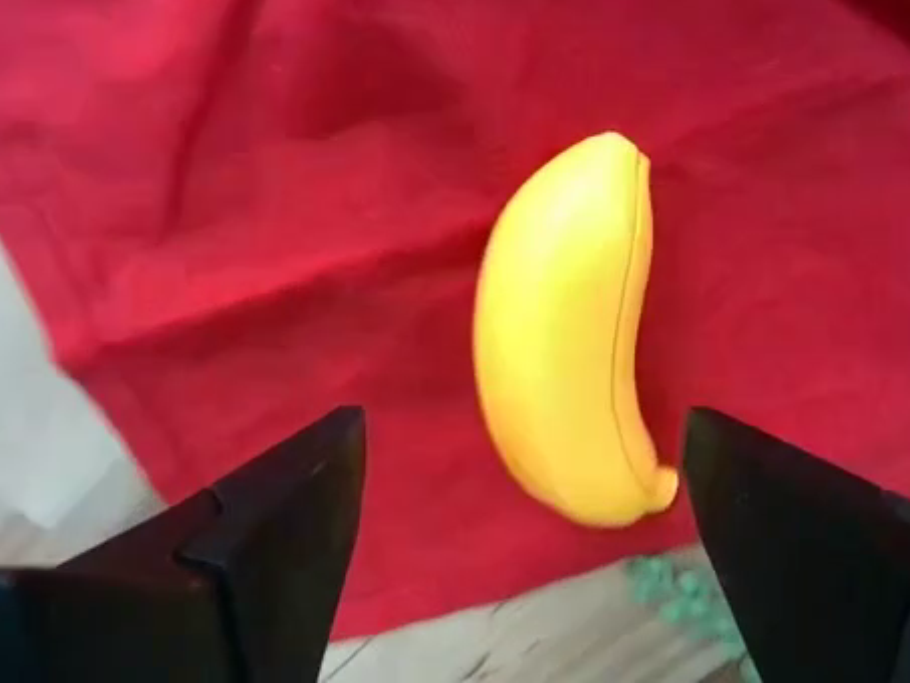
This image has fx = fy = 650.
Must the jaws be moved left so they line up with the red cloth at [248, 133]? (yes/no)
Yes.

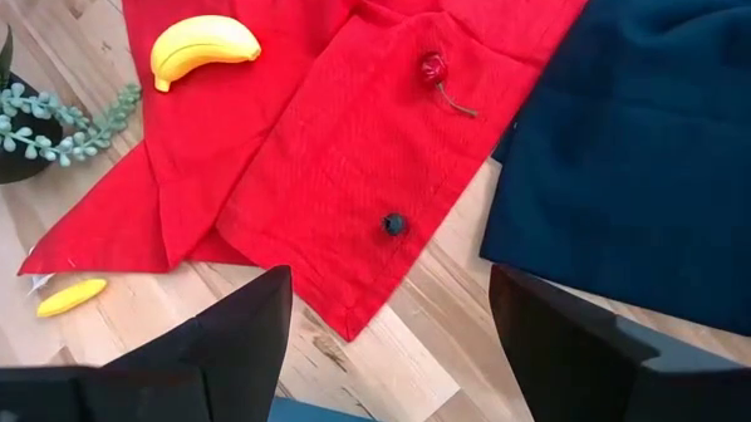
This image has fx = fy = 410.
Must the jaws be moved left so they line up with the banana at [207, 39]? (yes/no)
Yes.

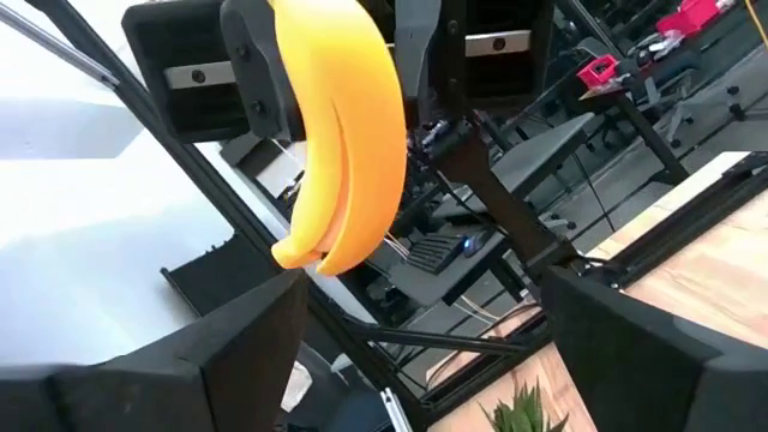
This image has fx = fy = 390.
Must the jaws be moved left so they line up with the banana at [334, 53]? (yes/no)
Yes.

